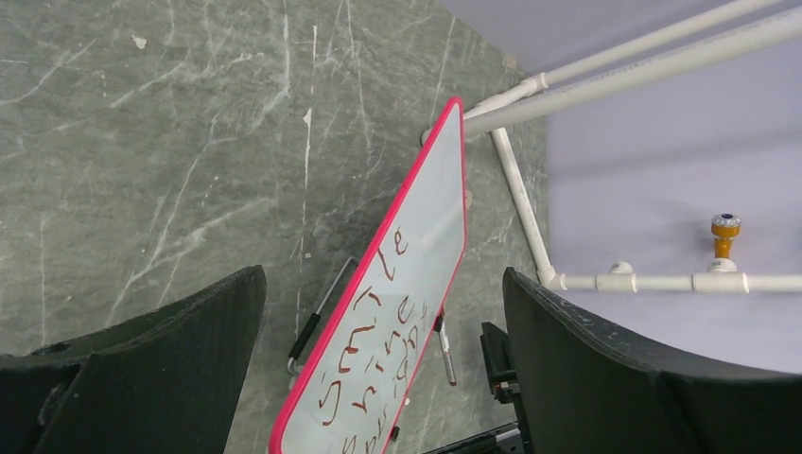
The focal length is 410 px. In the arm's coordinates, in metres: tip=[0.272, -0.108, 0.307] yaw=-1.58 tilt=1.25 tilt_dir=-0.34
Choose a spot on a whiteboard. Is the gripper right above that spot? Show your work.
Whiteboard: at (426, 246)
Going straight down, the gripper lands at: (156, 300)
Gap right in the picture ≈ 0.212 m
Gap up in the picture ≈ 0.062 m
Picture right, in the arm's axes = (cos(yaw), sin(yaw)) = (cos(-1.58), sin(-1.58)) = (-0.009, -1.000)
Picture up, in the arm's axes = (-sin(yaw), cos(yaw)) = (1.000, -0.009)
Move = gap right · picture right + gap up · picture up = 0.212 · (-0.009, -1.000) + 0.062 · (1.000, -0.009) = (0.060, -0.213) m
Goal = tip + move = (0.272, -0.108) + (0.060, -0.213) = (0.332, -0.321) m
Distance to move = √(0.060² + (-0.213)²) = 0.221 m
Lined up (within 0.02 m)? 0.221 ≥ 0.02, so no
